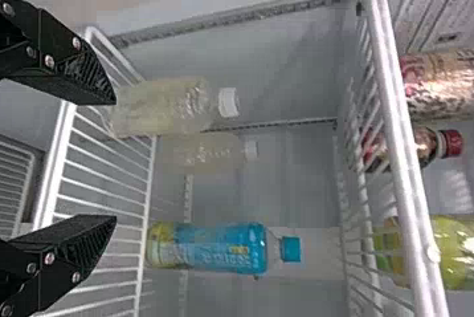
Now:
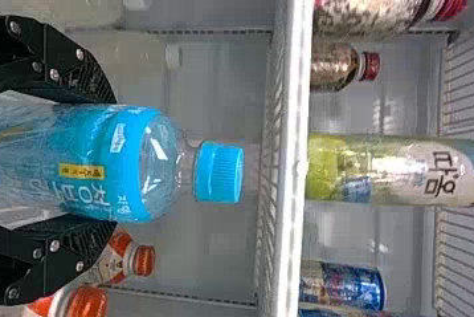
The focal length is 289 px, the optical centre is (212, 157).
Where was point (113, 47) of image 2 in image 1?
[197, 147]
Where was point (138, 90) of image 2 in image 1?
[211, 181]
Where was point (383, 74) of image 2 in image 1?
[461, 148]
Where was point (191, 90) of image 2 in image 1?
[261, 178]
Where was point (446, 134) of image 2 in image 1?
out of view
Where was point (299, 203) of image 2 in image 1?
[440, 293]
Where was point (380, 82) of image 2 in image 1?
[460, 156]
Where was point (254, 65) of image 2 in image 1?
[321, 150]
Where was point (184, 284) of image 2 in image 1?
out of view
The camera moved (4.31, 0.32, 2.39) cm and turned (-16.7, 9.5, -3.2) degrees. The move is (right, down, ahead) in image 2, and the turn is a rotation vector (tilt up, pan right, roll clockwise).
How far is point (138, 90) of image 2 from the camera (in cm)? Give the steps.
Same point in image 1: (211, 181)
Lens distortion: small
With the camera's turn undone = (211, 181) rotated by (16.7, -9.5, 3.2) degrees = (163, 94)
Shift in x = 163 − 138 = 25 px
Pixels from centre = 163 − 212 = -49 px
Depth = (focal length × move right − pixels from centre × move ahead) ÷ shift = (289 × 4.31 − (-49) × 2.39) ÷ 25 = (1245.59 − (-117.11)) ÷ 25 = 1362.7 ÷ 25 = 54.5 cm
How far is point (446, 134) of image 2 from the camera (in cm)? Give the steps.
Same point in image 1: out of view, so can't triangulate
Depth by eye ≈ 45.0 cm
